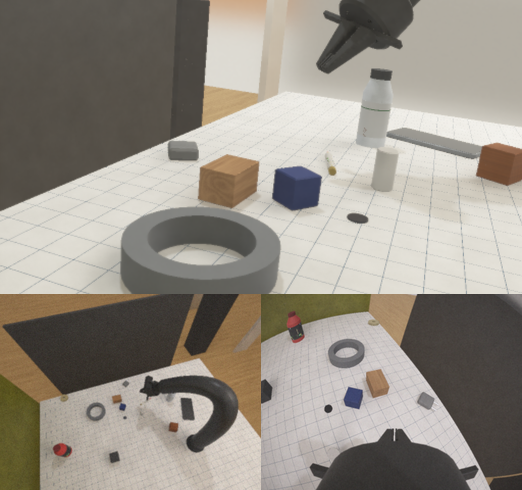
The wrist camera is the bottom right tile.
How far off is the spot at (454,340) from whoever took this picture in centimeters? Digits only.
48.9

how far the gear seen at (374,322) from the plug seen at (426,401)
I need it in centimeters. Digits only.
39.6

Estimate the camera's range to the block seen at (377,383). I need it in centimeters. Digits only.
26.3

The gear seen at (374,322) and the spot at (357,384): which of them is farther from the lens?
gear seen at (374,322)

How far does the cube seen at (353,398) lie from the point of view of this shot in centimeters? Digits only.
23.4

